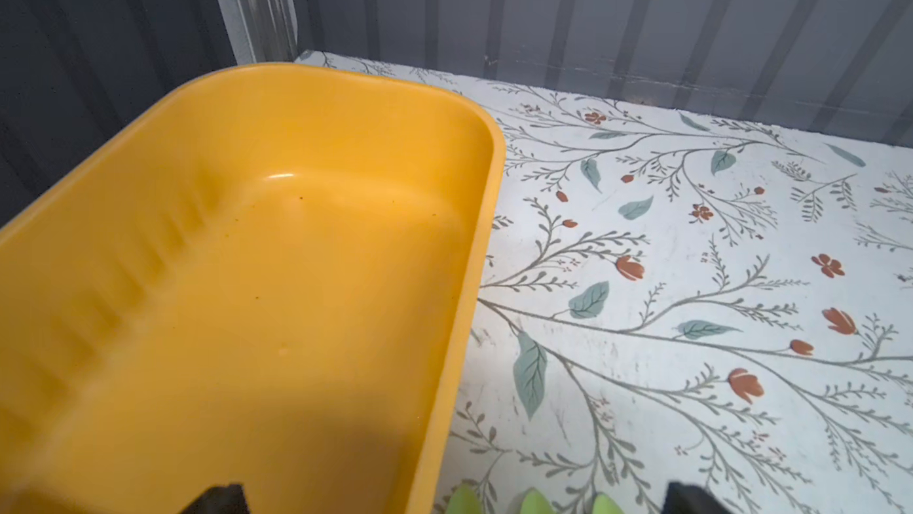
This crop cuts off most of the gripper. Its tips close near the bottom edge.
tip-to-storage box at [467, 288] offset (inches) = right: 0.3, up: 0.6, forward: 2.5
